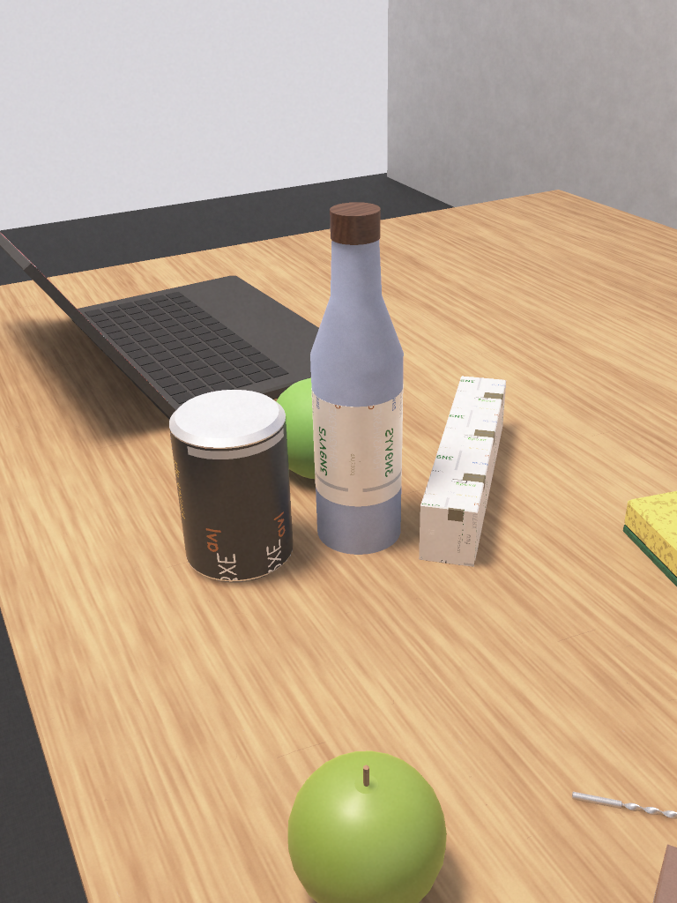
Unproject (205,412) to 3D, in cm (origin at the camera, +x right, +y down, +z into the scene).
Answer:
(-8.4, -2.5, 57.9)

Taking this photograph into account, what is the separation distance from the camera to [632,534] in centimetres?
63.2

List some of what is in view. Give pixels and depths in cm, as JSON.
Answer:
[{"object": "box", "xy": [463, 473], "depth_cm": 63.0}, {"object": "bottle", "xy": [357, 394], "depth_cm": 56.6}]

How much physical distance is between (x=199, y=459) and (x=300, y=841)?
24.6 centimetres

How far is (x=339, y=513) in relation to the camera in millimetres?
614

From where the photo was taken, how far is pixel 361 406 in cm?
57.0

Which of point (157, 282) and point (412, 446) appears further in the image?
point (157, 282)

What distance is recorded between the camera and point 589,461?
0.728 meters

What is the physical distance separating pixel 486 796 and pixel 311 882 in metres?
0.115

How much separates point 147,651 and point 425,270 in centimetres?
71.3

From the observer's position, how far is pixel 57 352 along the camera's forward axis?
93.8cm

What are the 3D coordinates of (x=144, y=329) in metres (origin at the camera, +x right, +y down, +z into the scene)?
(-0.204, -0.128, 0.955)

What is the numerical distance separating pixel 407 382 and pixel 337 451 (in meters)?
0.285

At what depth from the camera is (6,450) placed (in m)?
0.764

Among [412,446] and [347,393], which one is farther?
[412,446]

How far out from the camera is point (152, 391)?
0.762m

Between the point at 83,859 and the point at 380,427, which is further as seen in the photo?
the point at 380,427

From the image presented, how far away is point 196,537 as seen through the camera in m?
0.591
